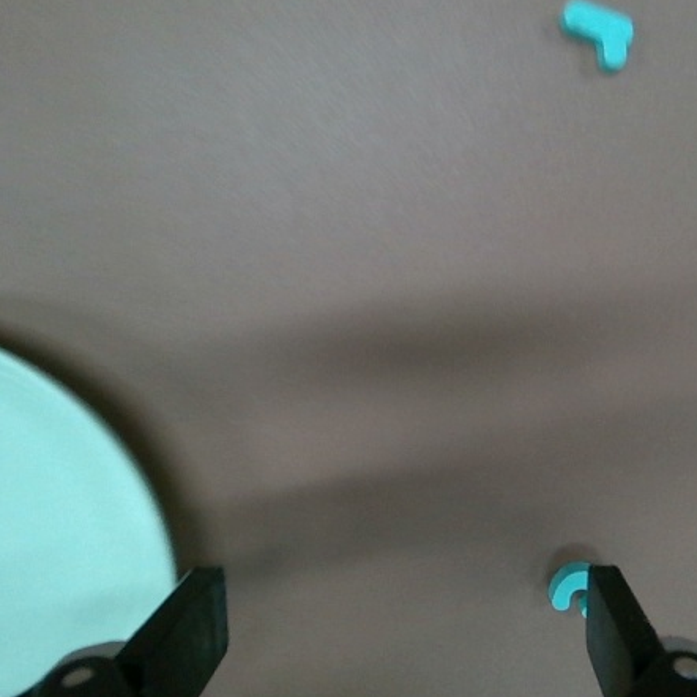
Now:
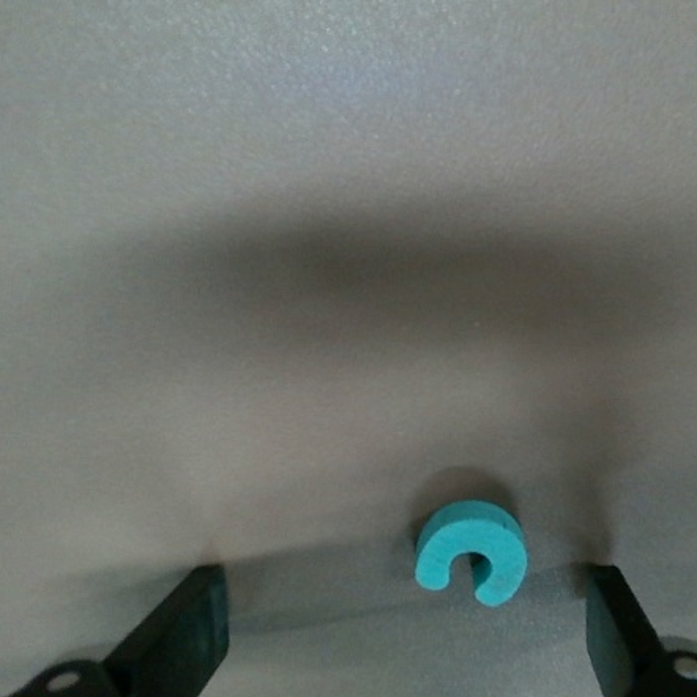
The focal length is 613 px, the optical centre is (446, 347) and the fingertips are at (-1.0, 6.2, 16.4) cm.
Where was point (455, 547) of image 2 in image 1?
[574, 586]
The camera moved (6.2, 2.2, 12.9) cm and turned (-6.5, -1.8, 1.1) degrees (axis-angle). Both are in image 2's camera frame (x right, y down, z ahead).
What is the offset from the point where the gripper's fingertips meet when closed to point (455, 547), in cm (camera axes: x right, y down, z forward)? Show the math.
Same point in image 1: (574, 586)
Lens distortion: small
With the camera's turn undone = (574, 586) rotated by (6.5, 1.8, -1.1) degrees = (593, 508)
Shift in x = 593 - 455 = 138 px
Pixels from centre = 593 - 446 = 147 px
Depth = (focal length × move right - pixels from centre × move ahead) / shift = (613 × 6.2 - 147 × 12.9) / 138 = (3800.6 - 1896.3) / 138 = 1904.3 / 138 = 13.8 cm
Right of the camera = (x - centre x) × depth / focal length = (455 - 446) × 13.8 / 613 = 0.2 cm
Down from the camera = (y - centre y) × depth / focal length = (547 - 347) × 13.8 / 613 = 4.5 cm
From the fingertips = (right, down, depth) - fingertips = (0.2, 4.5, 13.8) - (-1.0, 6.2, 16.4) = (1.2, -1.7, -2.6) cm
Between the fingers? no
